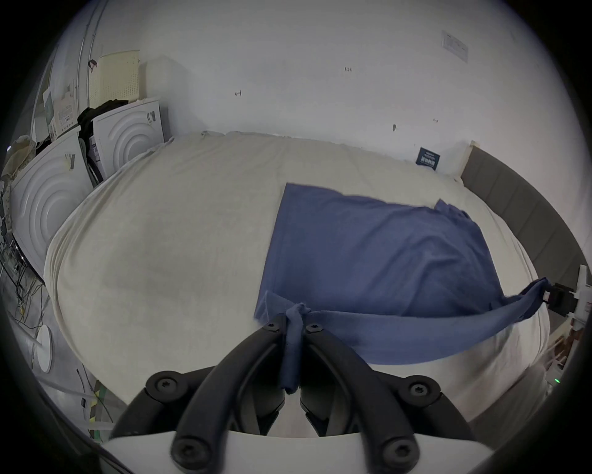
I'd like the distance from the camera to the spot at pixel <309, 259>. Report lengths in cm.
27.2
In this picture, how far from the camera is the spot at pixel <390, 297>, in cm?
23.6
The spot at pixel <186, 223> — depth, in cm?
30.3
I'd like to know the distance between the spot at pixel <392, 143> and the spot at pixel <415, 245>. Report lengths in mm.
906
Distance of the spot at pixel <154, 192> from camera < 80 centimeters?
yes
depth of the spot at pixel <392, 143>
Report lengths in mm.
898
